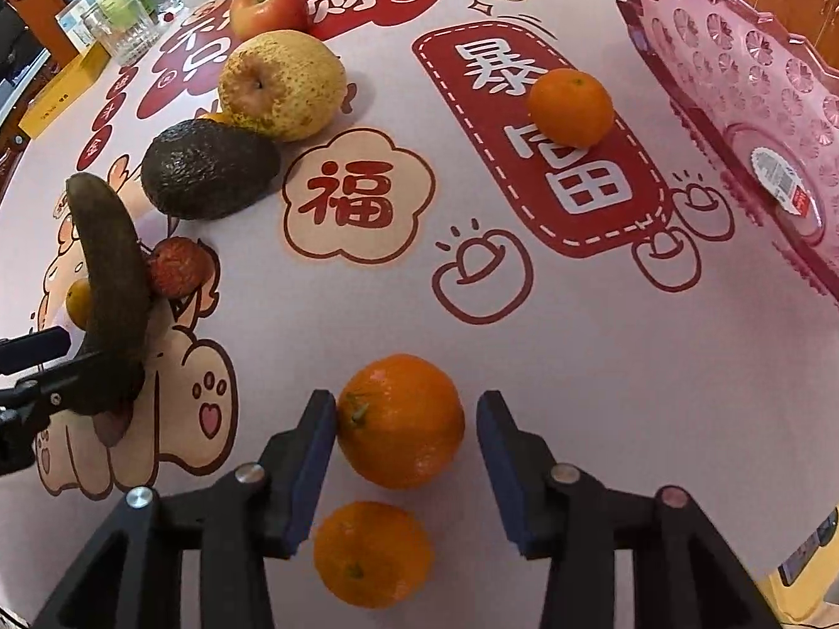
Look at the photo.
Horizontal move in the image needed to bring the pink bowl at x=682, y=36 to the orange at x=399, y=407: left.
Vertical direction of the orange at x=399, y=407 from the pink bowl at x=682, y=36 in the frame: down
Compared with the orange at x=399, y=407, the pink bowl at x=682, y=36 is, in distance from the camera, farther.
